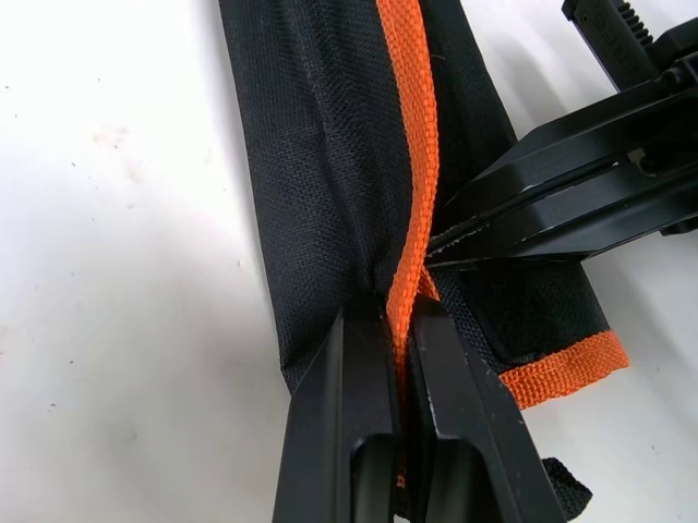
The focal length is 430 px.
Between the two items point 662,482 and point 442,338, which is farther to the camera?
point 662,482

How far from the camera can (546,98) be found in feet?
0.515

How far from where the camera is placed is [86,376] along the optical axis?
0.094 m

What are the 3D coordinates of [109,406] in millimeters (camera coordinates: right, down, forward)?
(-52, 32, 93)

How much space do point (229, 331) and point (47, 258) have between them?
45mm

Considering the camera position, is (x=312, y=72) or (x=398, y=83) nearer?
(x=398, y=83)

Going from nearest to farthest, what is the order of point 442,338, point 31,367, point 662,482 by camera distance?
1. point 442,338
2. point 31,367
3. point 662,482

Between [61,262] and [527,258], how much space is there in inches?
4.32

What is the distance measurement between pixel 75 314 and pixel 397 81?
0.088m

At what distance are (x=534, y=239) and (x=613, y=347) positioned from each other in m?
0.036

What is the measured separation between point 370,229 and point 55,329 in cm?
7.4

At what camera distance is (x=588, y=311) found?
0.351 ft

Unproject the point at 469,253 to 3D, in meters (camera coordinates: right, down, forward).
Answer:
(0.029, -0.002, 0.104)

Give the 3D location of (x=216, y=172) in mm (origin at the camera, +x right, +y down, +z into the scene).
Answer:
(-36, -24, 117)

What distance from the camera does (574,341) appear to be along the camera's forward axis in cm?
10.3

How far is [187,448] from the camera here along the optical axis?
9.3cm

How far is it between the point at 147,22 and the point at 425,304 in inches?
4.63

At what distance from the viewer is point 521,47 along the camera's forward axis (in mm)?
163

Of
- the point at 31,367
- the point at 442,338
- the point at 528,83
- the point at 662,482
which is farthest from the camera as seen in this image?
the point at 528,83

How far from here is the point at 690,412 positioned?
12.9cm

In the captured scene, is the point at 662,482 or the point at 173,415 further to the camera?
the point at 662,482

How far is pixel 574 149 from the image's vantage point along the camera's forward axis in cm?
9.8

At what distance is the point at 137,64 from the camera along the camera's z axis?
120mm
